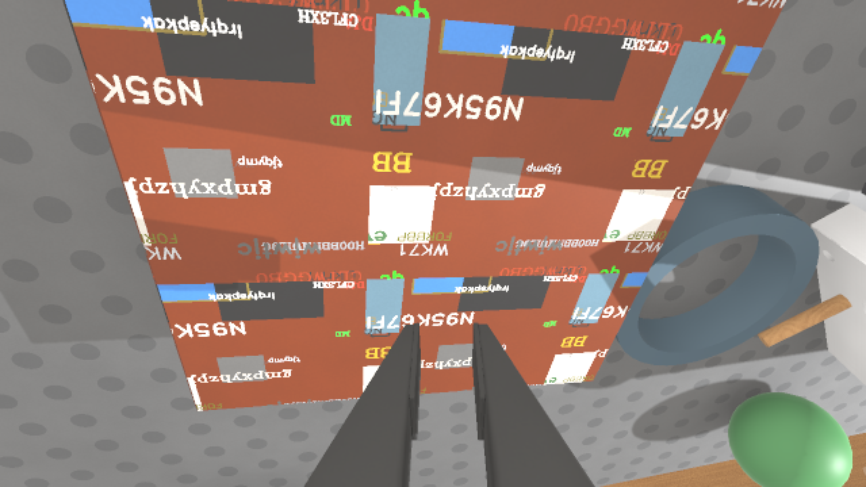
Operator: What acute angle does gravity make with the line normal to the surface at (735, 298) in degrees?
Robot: 90
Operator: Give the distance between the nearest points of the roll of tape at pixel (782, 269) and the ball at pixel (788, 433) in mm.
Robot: 97
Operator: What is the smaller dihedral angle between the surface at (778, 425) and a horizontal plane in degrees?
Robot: 89
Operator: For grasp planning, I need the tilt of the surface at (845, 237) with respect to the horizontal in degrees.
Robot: 90
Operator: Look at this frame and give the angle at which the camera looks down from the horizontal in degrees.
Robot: 51
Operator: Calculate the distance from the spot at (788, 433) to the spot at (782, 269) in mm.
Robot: 136
